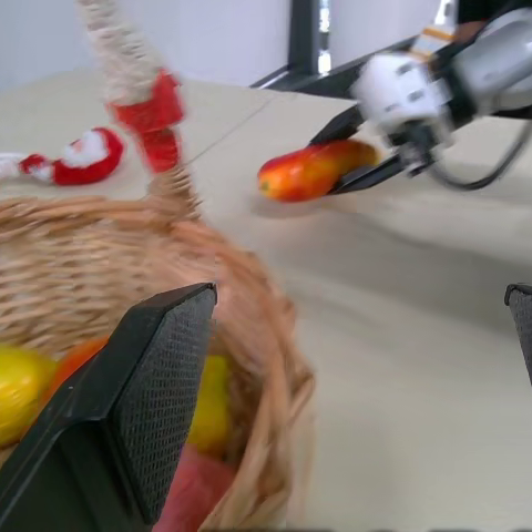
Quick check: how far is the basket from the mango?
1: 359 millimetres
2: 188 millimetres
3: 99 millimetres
2: 188 millimetres
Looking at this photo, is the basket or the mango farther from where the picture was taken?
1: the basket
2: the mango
2: the mango
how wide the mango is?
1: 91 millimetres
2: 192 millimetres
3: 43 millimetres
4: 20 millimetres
3: 43 millimetres
